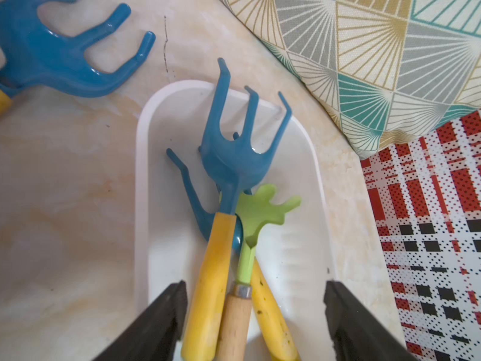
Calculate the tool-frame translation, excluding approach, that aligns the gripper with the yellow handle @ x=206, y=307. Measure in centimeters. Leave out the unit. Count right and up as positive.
[-3.5, -5.6]

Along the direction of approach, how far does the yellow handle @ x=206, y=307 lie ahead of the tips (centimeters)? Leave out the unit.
2.9

